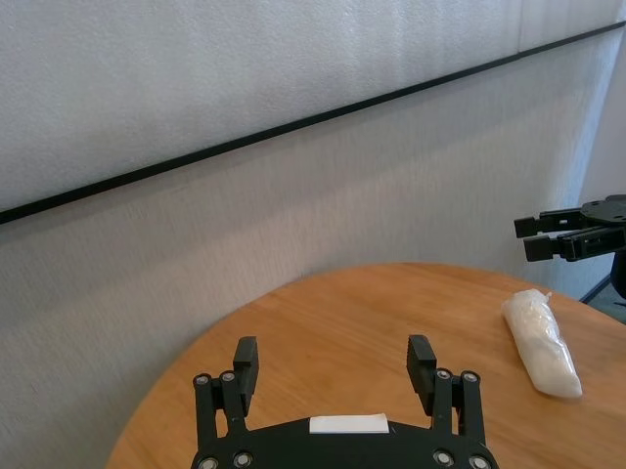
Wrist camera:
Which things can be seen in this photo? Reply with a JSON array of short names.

["robot gripper at the bottom edge", "second black robot gripper", "white plastic-wrapped bundle", "wooden table", "grey wall or partition", "black strip"]

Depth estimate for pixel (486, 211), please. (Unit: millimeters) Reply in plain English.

It's roughly 889 millimetres from the lens.

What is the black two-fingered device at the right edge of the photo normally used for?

Gripping and picking up objects

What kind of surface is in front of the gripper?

A rounded wooden tabletop

